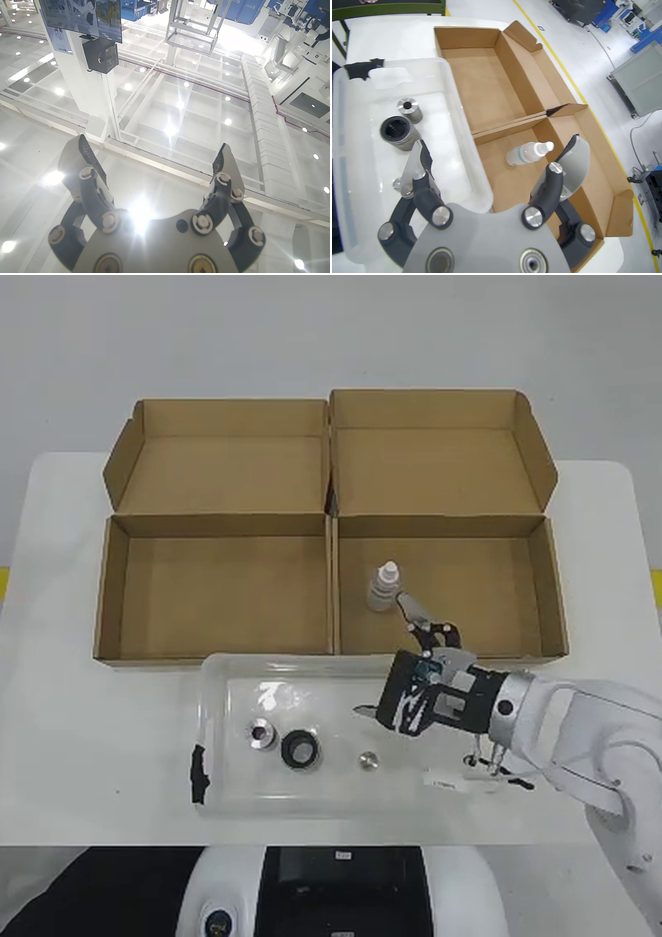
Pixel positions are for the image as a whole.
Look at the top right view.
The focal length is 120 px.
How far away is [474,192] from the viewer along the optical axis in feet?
0.873

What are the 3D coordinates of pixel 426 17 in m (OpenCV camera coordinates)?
(-0.235, -0.408, 0.411)

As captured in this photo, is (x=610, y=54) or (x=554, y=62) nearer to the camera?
(x=554, y=62)

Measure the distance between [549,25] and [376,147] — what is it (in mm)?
2954

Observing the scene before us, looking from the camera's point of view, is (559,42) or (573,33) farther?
(573,33)

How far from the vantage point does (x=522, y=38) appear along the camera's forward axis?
0.448 m

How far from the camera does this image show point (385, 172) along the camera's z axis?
0.782ft

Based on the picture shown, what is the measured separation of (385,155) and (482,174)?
213 mm

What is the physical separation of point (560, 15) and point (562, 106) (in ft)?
11.492

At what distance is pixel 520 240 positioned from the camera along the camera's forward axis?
0.050 metres

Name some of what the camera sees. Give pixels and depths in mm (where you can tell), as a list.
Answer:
- slotted cylinder [409, 110]: 244 mm
- dark-bored sleeve [400, 132]
- spray bottle [525, 155]: 236 mm

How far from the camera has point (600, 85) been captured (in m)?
1.872

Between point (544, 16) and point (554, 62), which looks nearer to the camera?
point (554, 62)

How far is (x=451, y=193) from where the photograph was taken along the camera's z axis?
260 millimetres

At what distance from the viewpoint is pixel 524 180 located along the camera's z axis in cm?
31.0

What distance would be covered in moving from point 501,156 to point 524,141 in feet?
0.277

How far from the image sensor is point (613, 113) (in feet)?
5.664

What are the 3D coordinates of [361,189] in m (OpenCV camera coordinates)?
(-0.247, 0.109, 0.216)
